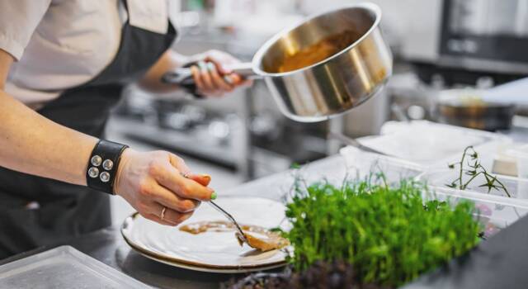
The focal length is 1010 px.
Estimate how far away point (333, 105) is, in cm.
157.5
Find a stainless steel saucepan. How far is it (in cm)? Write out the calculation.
Position in the image: (325, 74)
Edges: (167, 81), (388, 48)
Apparent span = sqrt((388 - 167)^2 + (81 - 48)^2) = 223 px
Physical span: about 34.8 cm
Distance = focal length * physical span / apparent span = 1010 * 34.8 / 223 = 157.6 cm
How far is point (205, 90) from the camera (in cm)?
181.9
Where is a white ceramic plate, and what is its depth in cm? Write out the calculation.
Position in the image: (209, 242)
Edges: (128, 242), (281, 220)
Apparent span = sqrt((281 - 128)^2 + (242 - 220)^2) = 155 px
Physical span: about 22.0 cm
Distance = focal length * physical span / apparent span = 1010 * 22.0 / 155 = 143.4 cm
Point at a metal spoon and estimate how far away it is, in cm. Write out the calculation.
Position in the image: (226, 215)
Edges: (184, 173), (248, 243)
Apparent span = sqrt((248 - 184)^2 + (243 - 173)^2) = 95 px
Physical span: about 13.1 cm
Distance = focal length * physical span / apparent span = 1010 * 13.1 / 95 = 139.3 cm
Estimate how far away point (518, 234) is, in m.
1.204
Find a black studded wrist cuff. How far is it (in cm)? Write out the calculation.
Position in the image: (104, 165)
Edges: (97, 190), (110, 141)
Apparent span = sqrt((110 - 97)^2 + (190 - 141)^2) = 51 px
Physical span: about 6.8 cm
Distance = focal length * physical span / apparent span = 1010 * 6.8 / 51 = 134.7 cm
